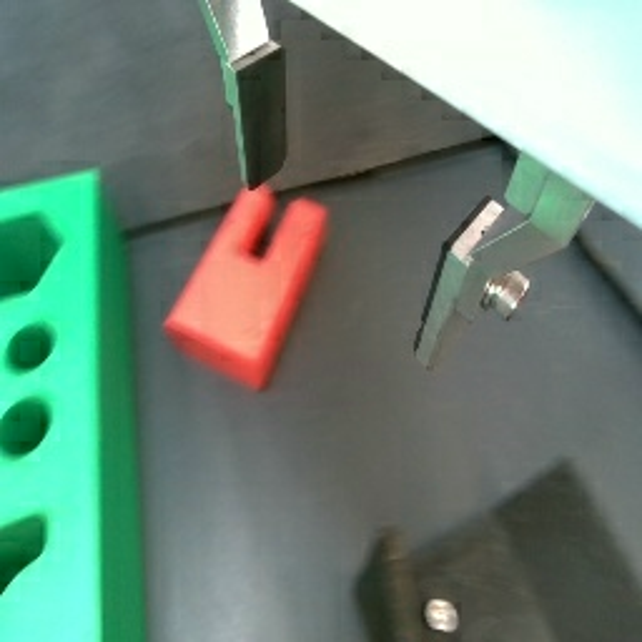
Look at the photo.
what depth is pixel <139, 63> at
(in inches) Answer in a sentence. The z-distance from the camera to pixel <139, 63> is 10.2 in.
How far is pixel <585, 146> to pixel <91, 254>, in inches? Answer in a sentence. Going straight from pixel <585, 146> to pixel <91, 254> covers 8.6 in.
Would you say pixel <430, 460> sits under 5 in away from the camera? No.
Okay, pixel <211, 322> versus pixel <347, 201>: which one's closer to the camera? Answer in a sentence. Comparing how far pixel <211, 322> and pixel <347, 201> are from the camera, the nearer is pixel <211, 322>.
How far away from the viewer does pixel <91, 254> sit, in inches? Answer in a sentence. Along the camera's viewing axis, pixel <91, 254> is 8.2 in out.
